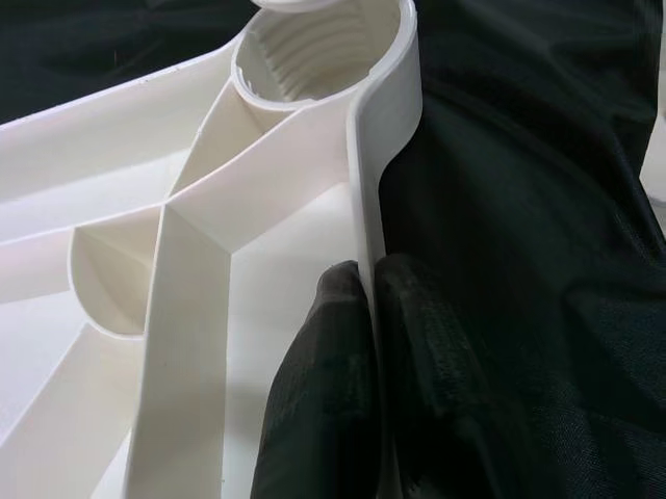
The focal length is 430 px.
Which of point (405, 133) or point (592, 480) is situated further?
point (405, 133)

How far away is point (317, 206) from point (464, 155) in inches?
1.79

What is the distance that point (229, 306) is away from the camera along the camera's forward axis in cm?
13.0

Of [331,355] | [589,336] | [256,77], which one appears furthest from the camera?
[256,77]

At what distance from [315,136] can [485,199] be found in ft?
0.16

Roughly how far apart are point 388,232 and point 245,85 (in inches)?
2.45

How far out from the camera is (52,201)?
180mm

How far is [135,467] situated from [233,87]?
10.5 cm

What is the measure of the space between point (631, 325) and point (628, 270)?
0.045 ft

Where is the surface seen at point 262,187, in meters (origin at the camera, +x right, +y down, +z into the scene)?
(-0.022, -0.018, 0.125)

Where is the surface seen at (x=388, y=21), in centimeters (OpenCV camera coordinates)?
(1.5, -6.4, 11.9)

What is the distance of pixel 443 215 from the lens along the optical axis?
11.5 centimetres

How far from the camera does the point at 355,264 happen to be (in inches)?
3.34

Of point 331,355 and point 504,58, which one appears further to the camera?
point 504,58

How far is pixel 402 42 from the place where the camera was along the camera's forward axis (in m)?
0.11

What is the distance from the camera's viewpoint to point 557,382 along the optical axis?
0.09 meters

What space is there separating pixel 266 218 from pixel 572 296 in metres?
0.09

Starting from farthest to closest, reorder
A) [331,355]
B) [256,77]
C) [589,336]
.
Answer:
[256,77]
[589,336]
[331,355]

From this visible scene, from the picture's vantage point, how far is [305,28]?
13.4 cm

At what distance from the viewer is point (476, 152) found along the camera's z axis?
0.12 meters

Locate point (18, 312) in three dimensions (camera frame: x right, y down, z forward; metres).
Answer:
(-0.120, 0.024, 0.158)

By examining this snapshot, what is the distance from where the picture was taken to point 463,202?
0.377 feet
